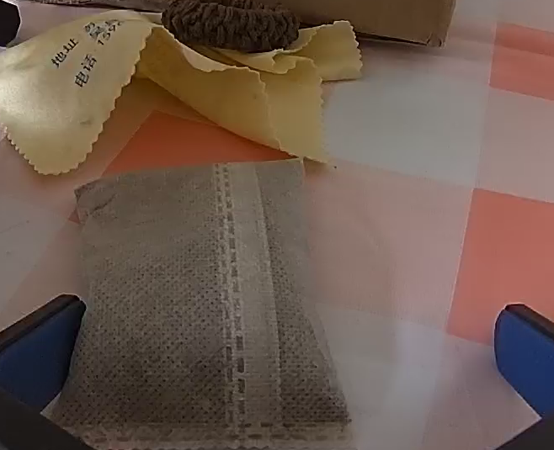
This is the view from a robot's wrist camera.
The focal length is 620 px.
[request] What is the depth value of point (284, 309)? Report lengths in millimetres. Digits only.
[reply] 142
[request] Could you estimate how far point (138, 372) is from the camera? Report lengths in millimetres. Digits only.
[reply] 132
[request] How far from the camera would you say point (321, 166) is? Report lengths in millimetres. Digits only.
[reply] 196
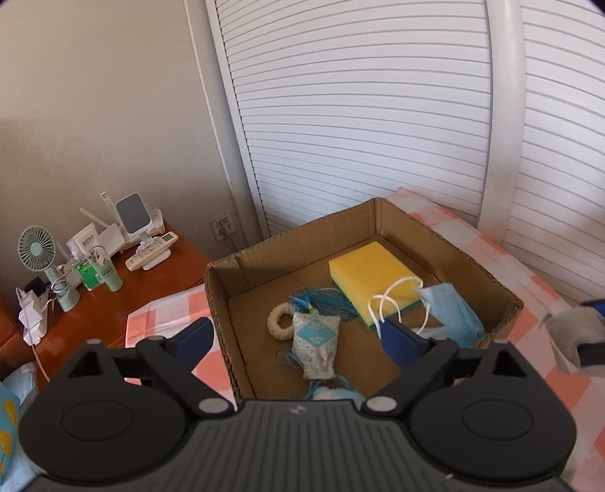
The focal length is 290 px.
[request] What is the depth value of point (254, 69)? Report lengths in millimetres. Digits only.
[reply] 649
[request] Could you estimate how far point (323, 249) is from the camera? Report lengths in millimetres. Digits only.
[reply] 387
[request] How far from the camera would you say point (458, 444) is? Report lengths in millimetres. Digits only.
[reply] 39
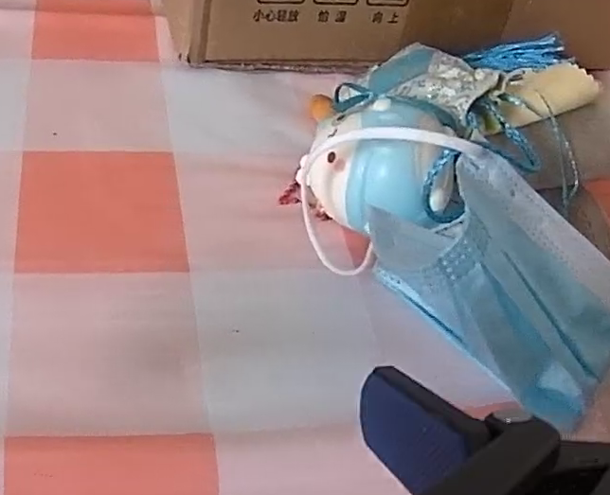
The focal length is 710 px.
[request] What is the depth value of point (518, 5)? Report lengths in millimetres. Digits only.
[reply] 307
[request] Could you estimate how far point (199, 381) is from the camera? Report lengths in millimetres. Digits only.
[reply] 194
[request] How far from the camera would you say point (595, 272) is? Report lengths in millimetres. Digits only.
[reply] 195
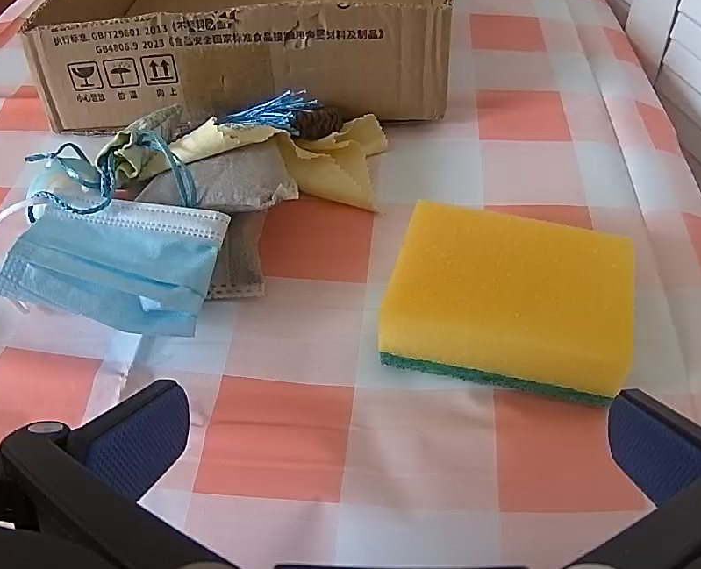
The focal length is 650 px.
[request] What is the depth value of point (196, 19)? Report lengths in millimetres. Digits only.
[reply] 323
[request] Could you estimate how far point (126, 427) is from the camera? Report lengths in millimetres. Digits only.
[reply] 109
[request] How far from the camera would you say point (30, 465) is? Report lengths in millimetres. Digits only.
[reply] 79
